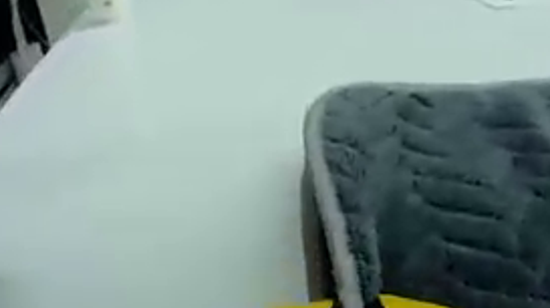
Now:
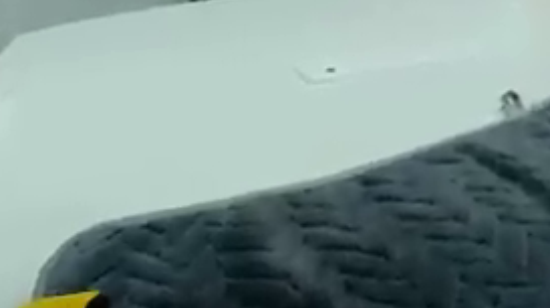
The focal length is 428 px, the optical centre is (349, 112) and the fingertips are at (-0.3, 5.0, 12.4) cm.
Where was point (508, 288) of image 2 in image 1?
out of view
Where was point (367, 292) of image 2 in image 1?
out of view
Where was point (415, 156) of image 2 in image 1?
out of view
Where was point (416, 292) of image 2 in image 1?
out of view
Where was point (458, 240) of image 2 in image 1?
out of view
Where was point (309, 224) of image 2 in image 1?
out of view
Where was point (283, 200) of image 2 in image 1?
[533, 90]
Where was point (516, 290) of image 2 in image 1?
out of view
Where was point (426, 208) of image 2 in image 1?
out of view
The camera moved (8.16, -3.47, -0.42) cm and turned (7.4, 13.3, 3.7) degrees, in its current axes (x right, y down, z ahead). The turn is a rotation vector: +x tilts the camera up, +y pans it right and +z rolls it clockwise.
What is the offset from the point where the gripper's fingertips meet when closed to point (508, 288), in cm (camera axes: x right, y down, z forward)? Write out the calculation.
In image 1: out of view, so can't triangulate
Estimated depth: about 17.5 cm
Right of the camera: about 7.3 cm
Down from the camera: about 8.1 cm
Offset = (right, down, depth) - fingertips = (7.3, 8.1, 17.5) - (-0.3, 5.0, 12.4) = (7.6, 3.1, 5.1) cm
If I closed now, would that point be between the fingertips? no
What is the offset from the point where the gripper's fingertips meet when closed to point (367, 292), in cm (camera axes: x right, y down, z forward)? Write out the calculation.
In image 1: out of view, so can't triangulate
Estimated depth: about 17.7 cm
Right of the camera: about 0.8 cm
Down from the camera: about 8.0 cm
Offset = (right, down, depth) - fingertips = (0.8, 8.0, 17.7) - (-0.3, 5.0, 12.4) = (1.1, 3.0, 5.3) cm
If I closed now, would that point be between the fingertips? no
